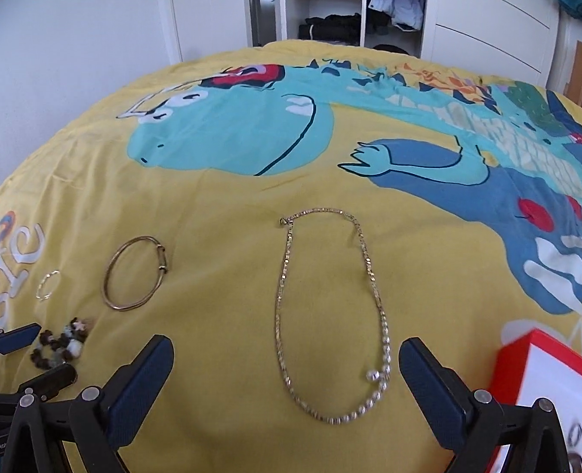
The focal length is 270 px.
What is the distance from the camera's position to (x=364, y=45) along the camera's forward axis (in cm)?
104.1

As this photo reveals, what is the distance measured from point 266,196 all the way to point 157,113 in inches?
13.30

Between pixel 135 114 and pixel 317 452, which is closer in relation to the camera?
pixel 317 452

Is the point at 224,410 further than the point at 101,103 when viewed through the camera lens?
No

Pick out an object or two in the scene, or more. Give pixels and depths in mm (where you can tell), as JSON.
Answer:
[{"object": "thin gold chain necklace", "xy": [280, 304]}, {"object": "open wardrobe", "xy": [340, 11]}, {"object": "bedcover", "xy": [216, 208], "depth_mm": 222}, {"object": "red box", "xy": [539, 347]}, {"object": "beaded bracelet", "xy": [61, 347]}]

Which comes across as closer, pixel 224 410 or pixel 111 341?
pixel 224 410

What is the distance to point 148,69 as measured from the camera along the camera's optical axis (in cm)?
154.3

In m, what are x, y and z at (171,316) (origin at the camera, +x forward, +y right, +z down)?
(0.162, -0.081, 0.053)

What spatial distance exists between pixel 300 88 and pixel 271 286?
396mm

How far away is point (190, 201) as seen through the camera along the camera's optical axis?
0.231 meters

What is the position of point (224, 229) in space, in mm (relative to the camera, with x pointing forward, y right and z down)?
(208, -53, -6)

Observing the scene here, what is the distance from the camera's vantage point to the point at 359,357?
14.0 centimetres

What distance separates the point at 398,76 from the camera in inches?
20.07

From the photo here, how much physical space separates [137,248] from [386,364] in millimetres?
211

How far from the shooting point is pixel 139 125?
377mm

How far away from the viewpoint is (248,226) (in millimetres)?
209

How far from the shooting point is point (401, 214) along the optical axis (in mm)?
208

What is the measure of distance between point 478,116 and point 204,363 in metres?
0.578
